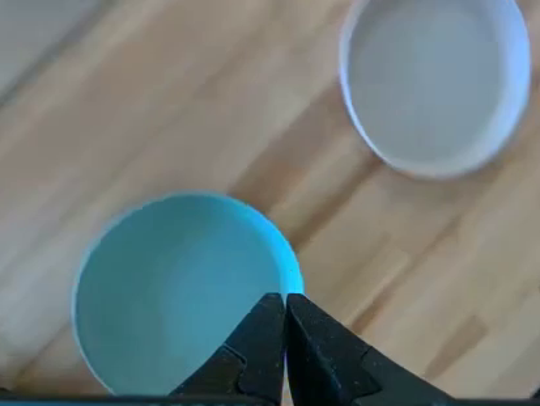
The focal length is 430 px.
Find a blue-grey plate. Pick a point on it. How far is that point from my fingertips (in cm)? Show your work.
Where the fingertips would meet: pixel (289, 313), depth ~ 11.0 cm
Blue-grey plate: pixel (171, 291), depth ~ 35.4 cm
Forward = object depth - fingertip depth = 35.4 - 11.0 = 24.4 cm
Right of the fingertips ~ -7.6 cm
Down from the fingertips ~ 2.4 cm
Straight-line distance = sqrt(forward**2 + right**2 + down**2) = sqrt(24.4**2 + (-7.6)**2 + 2.4**2) = 25.7 cm
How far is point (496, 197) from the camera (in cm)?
41.9
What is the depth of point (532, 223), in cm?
43.4
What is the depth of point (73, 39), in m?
0.313
